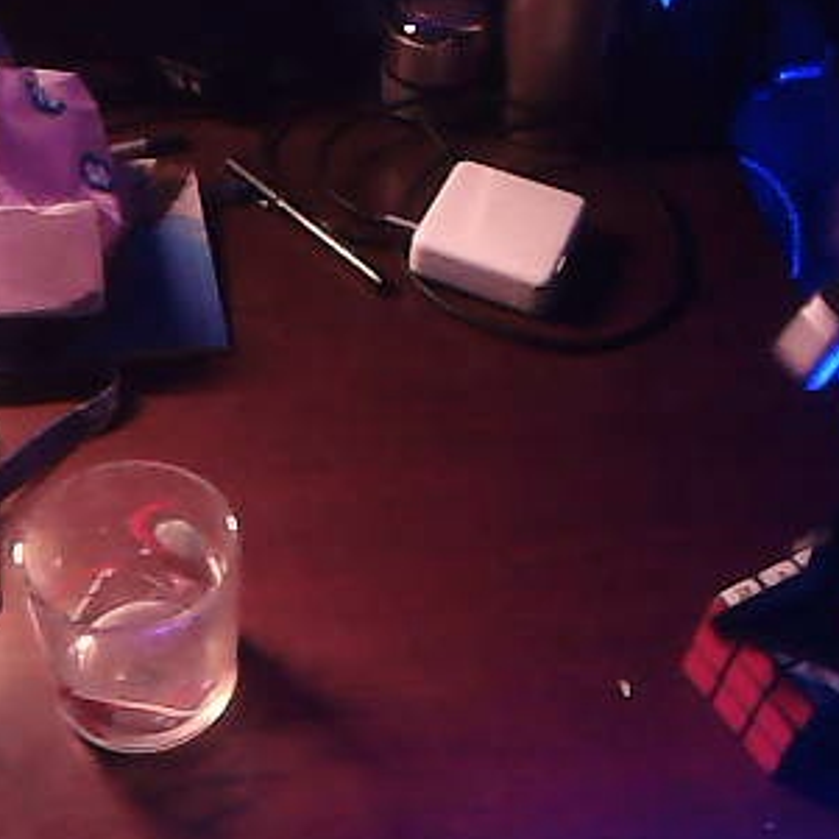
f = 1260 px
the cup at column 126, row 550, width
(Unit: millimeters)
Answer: Close to 75 mm.
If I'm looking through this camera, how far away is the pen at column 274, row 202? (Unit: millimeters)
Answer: 729 mm from the camera.
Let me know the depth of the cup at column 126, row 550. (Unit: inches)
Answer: It's about 20.2 in away.
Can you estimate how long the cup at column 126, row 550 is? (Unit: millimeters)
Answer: It's 113 mm long.
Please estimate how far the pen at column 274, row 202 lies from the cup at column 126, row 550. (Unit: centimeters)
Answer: They're about 28.4 cm apart.
